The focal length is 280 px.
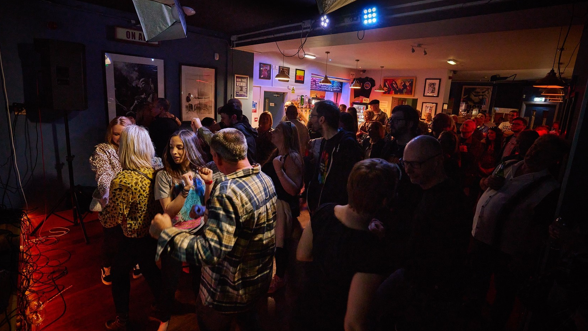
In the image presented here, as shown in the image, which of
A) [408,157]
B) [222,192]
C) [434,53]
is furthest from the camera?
[434,53]

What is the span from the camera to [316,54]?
27.1 ft

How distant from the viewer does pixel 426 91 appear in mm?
10434

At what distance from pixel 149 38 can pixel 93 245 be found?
249cm

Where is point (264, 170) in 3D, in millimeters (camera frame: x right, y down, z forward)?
(-273, 48, 2569)

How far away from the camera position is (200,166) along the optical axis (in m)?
2.12

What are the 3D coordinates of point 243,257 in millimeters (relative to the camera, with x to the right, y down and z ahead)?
(-269, 490, 1489)

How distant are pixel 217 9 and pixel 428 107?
8781 mm

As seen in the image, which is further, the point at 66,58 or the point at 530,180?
the point at 66,58

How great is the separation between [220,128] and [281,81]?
5.06 m

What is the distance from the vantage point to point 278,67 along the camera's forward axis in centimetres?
855

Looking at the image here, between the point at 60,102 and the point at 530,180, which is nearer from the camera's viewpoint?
the point at 530,180

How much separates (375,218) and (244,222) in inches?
31.1

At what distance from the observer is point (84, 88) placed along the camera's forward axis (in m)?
3.64

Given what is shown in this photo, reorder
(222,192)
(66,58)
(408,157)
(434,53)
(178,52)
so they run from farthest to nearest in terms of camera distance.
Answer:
(434,53), (178,52), (66,58), (408,157), (222,192)

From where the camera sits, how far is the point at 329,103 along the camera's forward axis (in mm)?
2549

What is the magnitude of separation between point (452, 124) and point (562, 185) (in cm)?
248

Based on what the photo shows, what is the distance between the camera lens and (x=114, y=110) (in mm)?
4476

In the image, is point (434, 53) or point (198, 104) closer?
point (198, 104)

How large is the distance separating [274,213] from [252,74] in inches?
219

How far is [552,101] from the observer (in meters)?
12.0

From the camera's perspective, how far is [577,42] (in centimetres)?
522

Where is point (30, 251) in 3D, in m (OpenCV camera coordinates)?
(-2.95, 0.96, 3.13)
